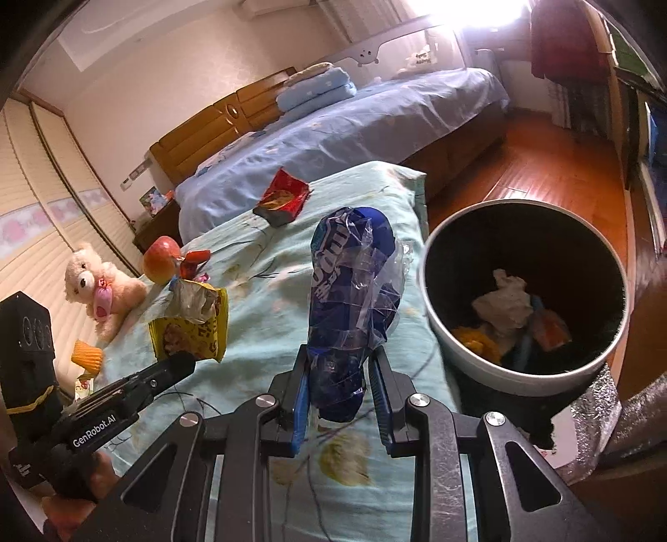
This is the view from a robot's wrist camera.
Operator: From this vantage point, how far off is the yellow wrapper? Use a full sentence.
Robot: Looking through the camera, the yellow wrapper is about 15 centimeters away.
Operator: The blue bag: how wide? Use a full sentence.
Robot: The blue bag has a width of 4 centimeters.
Operator: The blue bag — depth? Use a full sentence.
Robot: The blue bag sits 11 centimeters from the camera.
